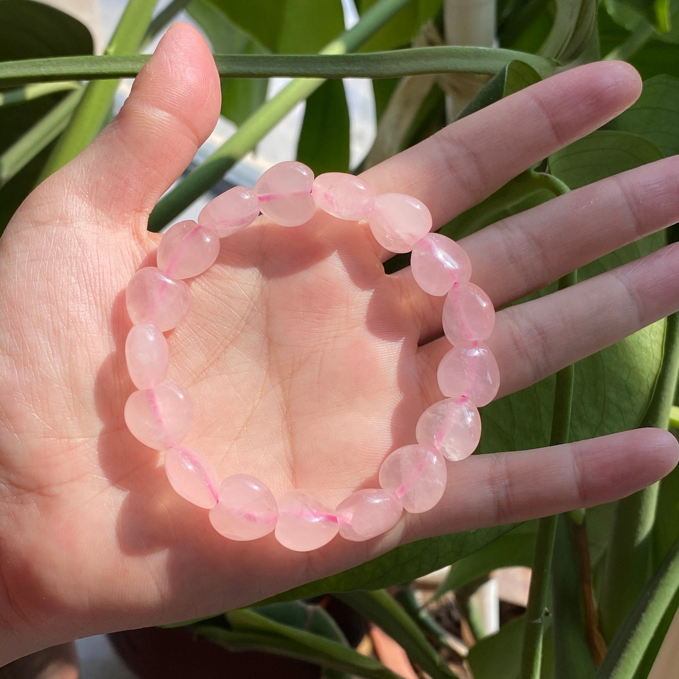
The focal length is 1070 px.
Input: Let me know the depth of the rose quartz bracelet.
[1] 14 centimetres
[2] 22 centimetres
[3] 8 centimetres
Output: 2
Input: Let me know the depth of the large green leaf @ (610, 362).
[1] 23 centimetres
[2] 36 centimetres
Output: 1
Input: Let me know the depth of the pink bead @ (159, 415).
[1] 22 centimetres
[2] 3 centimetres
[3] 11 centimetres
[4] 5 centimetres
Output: 1
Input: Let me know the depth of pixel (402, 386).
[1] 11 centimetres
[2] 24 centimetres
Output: 2
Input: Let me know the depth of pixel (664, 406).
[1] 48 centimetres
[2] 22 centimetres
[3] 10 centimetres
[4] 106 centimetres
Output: 2
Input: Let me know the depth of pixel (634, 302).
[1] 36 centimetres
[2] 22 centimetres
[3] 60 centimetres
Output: 2
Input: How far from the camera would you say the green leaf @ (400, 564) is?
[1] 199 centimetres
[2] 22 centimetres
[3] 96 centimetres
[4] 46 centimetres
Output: 2
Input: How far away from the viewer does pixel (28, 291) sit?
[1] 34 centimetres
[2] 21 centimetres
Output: 2
